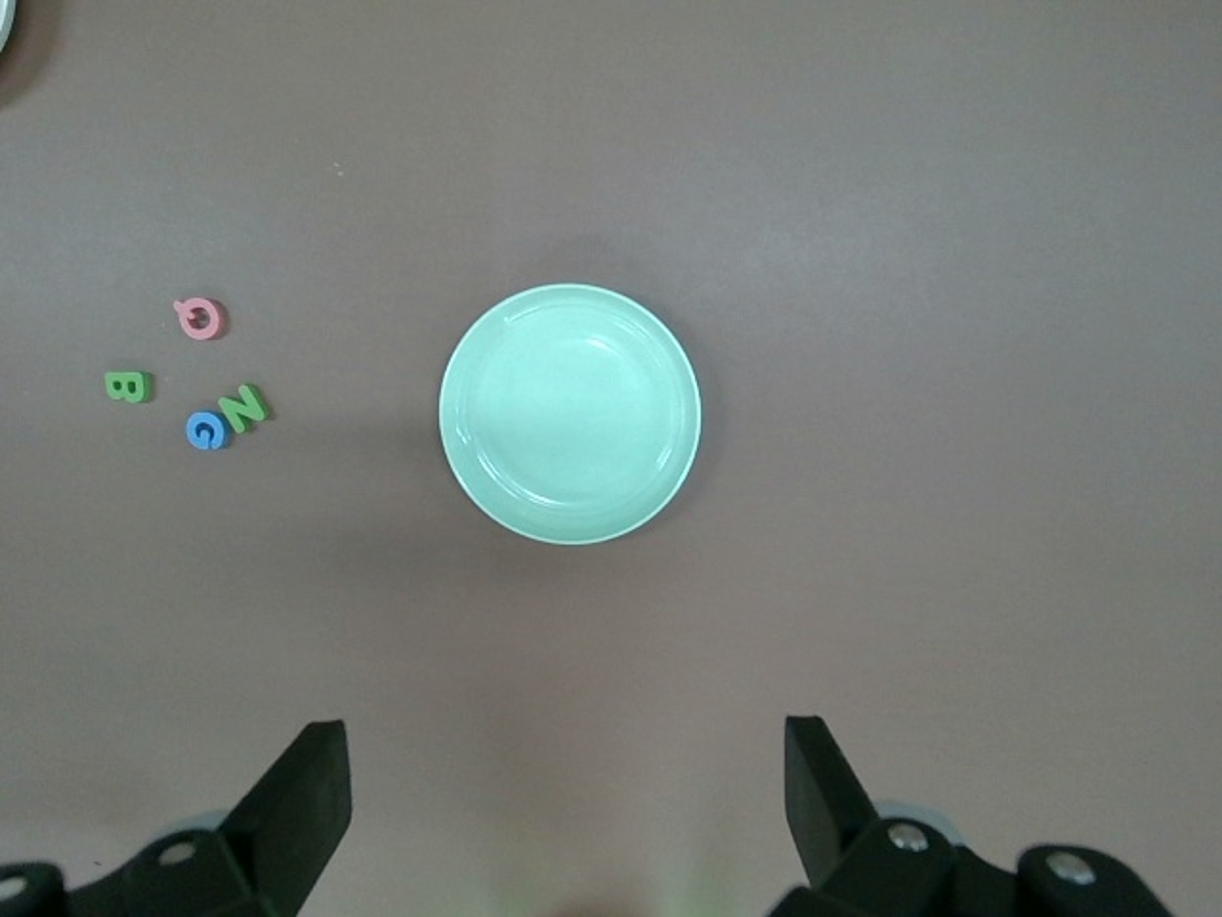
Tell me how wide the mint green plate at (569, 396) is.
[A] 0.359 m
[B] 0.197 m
[B] 0.197 m
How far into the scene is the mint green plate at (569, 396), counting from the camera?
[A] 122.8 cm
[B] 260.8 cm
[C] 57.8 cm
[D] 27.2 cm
[C] 57.8 cm
